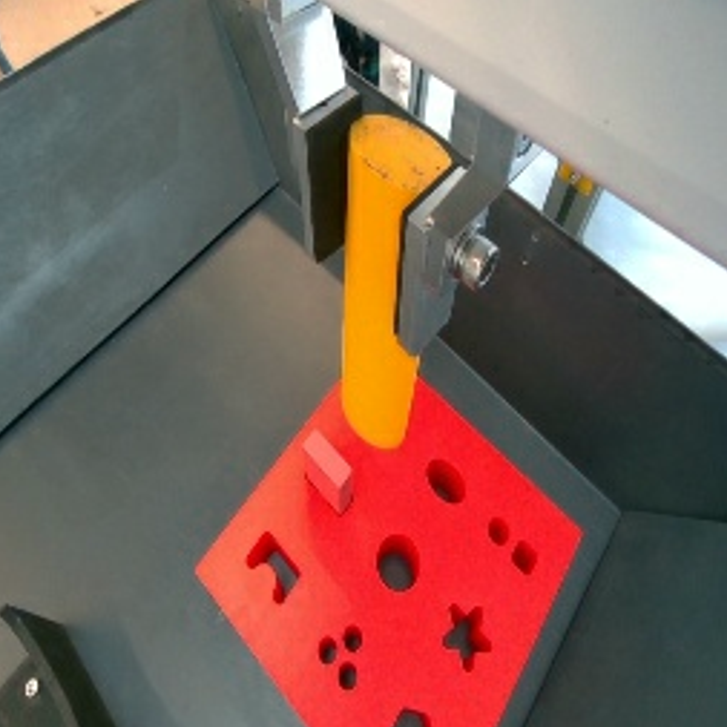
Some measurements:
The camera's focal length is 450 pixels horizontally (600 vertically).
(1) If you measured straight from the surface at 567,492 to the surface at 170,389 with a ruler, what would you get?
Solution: Roughly 417 millimetres.
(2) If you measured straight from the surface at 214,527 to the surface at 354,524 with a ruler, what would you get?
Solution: Roughly 142 millimetres.
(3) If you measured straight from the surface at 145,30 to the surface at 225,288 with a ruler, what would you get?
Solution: Roughly 240 millimetres.
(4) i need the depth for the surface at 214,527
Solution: Roughly 421 millimetres.
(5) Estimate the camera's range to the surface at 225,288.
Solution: Roughly 532 millimetres.
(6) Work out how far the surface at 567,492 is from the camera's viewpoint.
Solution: Roughly 446 millimetres.
